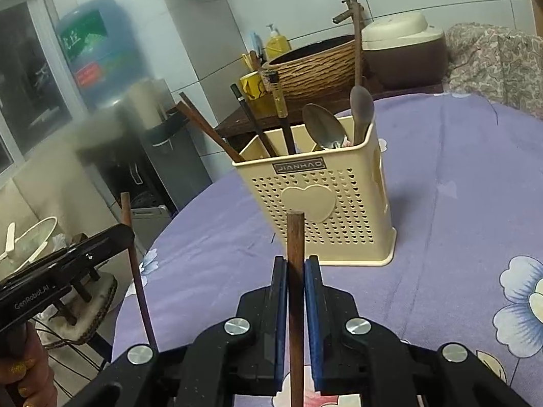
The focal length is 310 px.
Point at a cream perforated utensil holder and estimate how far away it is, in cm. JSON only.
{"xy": [325, 209], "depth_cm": 30.9}
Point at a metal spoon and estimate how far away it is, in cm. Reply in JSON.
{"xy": [324, 128], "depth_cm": 32.0}
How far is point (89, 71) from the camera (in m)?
0.875
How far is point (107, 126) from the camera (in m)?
0.930
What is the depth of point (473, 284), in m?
0.263
